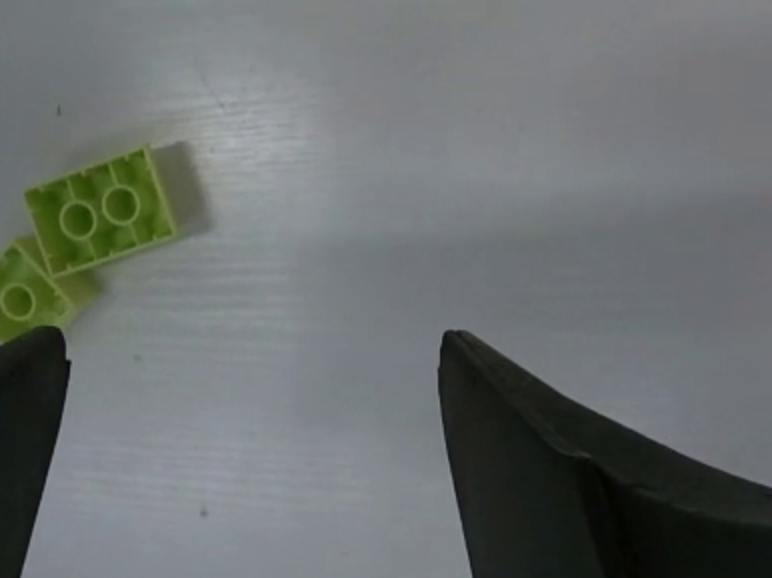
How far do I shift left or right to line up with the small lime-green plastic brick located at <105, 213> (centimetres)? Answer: 5.1 cm left
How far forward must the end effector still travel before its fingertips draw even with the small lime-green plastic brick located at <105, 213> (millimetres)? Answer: 90 mm
